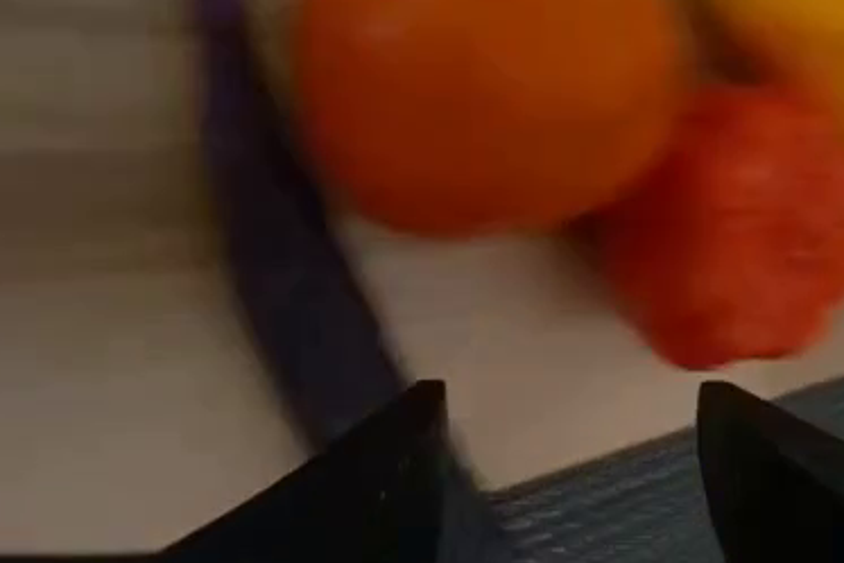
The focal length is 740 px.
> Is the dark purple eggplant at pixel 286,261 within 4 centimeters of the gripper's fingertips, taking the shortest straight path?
no
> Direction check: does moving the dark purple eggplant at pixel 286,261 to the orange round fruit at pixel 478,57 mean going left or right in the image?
right
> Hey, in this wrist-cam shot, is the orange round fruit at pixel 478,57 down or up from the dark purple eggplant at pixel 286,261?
up
